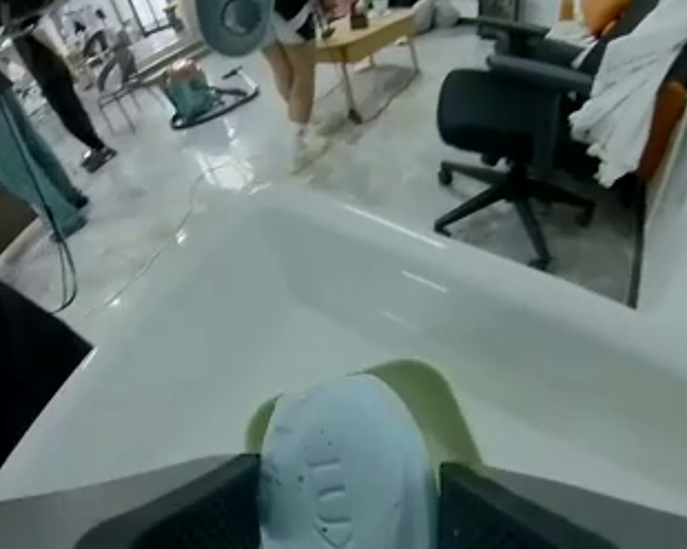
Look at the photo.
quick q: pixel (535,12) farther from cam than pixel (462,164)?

Yes

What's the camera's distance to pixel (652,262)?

0.81 meters

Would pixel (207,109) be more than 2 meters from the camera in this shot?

Yes

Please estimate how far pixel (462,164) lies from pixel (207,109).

2.28 meters

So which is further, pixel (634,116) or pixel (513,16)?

Pixel (513,16)

